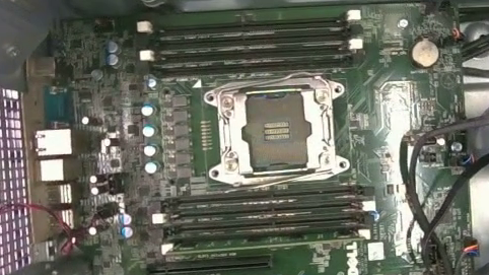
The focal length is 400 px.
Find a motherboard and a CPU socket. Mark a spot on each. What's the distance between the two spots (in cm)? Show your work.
Motherboard: at (219, 148), depth ≈ 29.6 cm
CPU socket: at (275, 121), depth ≈ 29.6 cm
Gap in the image plane ≈ 4.6 cm
Depth gap = 29.6 - 29.6 = 0.0 cm
Distance = sqrt(gap in the image plane^2 + depth gap^2) = sqrt(4.6^2 + 0.0^2) = 4.6 cm
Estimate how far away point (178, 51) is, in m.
0.293
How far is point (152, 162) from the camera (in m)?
0.287
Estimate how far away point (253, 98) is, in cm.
29.5
